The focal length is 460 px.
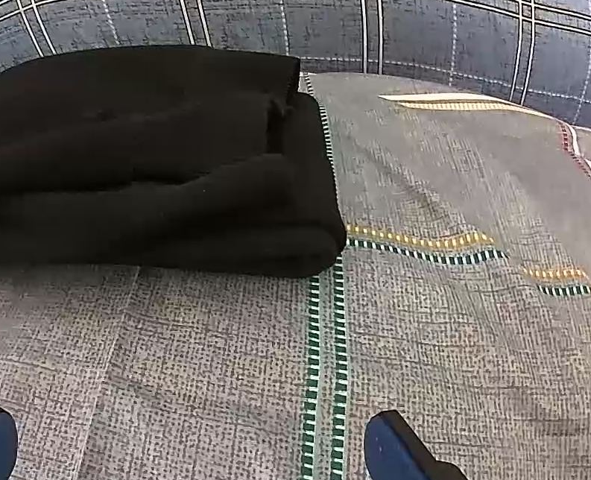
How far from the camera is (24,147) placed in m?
0.154

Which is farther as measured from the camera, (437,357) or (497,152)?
(497,152)

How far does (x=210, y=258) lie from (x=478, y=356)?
0.114 metres

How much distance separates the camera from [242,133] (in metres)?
0.169

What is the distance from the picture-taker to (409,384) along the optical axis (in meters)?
0.161

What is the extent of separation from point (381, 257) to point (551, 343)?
88 millimetres

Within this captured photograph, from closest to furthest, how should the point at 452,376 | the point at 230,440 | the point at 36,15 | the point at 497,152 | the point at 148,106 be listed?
the point at 230,440, the point at 452,376, the point at 148,106, the point at 497,152, the point at 36,15

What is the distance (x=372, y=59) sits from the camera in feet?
1.315

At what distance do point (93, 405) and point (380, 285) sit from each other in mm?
124

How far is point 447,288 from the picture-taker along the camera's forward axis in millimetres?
194

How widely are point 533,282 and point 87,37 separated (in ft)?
1.332

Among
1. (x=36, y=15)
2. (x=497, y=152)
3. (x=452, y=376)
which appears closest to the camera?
(x=452, y=376)

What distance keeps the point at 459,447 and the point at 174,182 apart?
142 mm

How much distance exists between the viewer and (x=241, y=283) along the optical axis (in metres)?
0.187

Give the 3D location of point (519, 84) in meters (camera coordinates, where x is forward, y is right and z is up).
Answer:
(0.406, 0.233, 0.156)

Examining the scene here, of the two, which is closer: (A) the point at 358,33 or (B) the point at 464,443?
(B) the point at 464,443

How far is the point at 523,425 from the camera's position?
15.3 cm

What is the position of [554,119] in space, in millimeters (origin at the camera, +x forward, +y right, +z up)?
(349, 233, 107)

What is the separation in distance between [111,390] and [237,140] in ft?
0.335

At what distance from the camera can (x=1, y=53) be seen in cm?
36.9

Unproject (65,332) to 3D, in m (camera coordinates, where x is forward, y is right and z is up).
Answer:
(0.159, -0.088, -0.036)

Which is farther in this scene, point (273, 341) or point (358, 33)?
point (358, 33)

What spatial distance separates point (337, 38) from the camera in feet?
1.268
